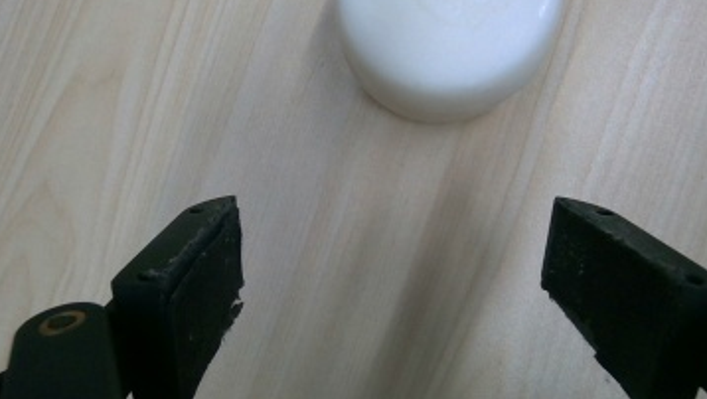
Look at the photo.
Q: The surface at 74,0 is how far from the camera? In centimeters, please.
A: Roughly 17.2 centimeters from the viewpoint.
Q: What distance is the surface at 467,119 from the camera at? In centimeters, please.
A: The depth is 14.9 centimeters.
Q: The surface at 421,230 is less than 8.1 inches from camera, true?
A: Yes.
